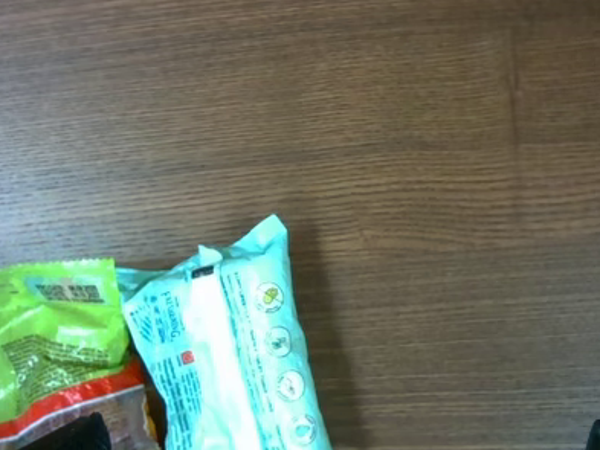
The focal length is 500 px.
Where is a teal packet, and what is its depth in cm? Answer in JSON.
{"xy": [237, 386], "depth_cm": 20.6}
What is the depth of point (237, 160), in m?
0.236
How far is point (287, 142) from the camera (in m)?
0.236
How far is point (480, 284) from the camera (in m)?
0.232
